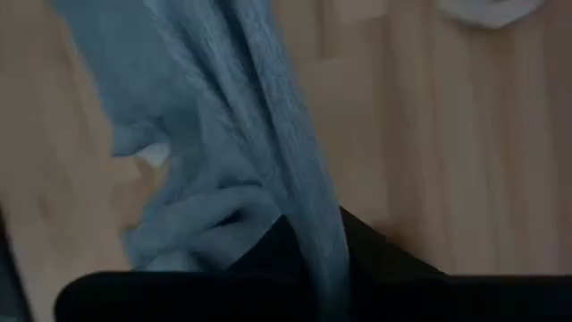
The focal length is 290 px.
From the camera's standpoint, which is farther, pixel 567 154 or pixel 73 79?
pixel 73 79

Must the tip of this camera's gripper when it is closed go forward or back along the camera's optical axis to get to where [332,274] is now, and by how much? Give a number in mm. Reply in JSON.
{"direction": "back", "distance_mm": 35}

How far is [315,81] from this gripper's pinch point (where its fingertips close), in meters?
0.182

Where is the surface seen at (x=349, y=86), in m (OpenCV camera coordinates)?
(0.058, -0.070, 0.262)

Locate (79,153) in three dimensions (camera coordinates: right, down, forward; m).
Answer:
(-0.227, -0.011, 0.315)

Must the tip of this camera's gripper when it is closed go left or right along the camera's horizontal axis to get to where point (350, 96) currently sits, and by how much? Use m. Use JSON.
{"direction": "right", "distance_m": 0.049}

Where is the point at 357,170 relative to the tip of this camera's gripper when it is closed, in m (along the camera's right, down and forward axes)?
(0.057, -0.012, 0.164)

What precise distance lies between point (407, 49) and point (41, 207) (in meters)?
0.429

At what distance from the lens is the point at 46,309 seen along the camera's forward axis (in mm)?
357

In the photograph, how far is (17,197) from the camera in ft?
1.105

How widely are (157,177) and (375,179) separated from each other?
22.4 cm

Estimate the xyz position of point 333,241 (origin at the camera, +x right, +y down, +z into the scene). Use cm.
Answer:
(1.3, 2.1, 7.7)

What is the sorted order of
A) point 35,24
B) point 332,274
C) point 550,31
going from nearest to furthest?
point 332,274, point 550,31, point 35,24

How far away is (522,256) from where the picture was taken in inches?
10.35

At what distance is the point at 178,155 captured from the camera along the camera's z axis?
0.296 metres

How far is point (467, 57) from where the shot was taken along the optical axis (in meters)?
0.244

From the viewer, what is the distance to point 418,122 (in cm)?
25.8

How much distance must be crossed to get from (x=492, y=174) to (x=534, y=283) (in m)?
0.271

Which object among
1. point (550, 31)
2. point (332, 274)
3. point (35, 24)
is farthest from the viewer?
point (35, 24)

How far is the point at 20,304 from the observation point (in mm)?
361

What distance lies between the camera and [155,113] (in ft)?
0.960

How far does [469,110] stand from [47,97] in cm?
42.6

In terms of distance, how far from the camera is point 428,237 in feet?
0.896

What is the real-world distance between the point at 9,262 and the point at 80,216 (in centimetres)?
12.6

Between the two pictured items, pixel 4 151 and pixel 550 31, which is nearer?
pixel 550 31

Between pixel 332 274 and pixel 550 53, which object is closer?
pixel 332 274

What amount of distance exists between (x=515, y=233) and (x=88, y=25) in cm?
45.8
